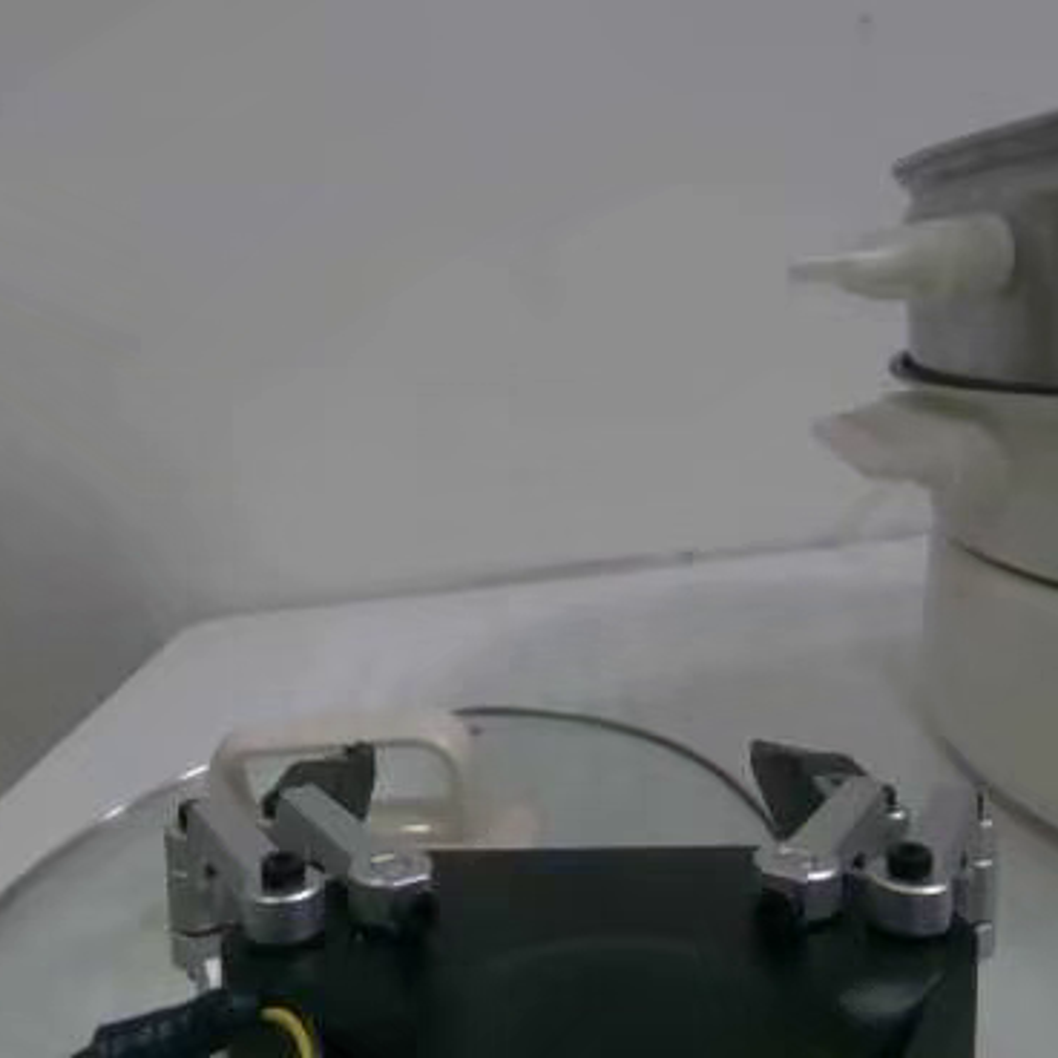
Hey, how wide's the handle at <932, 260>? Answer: Looks like 22 millimeters.
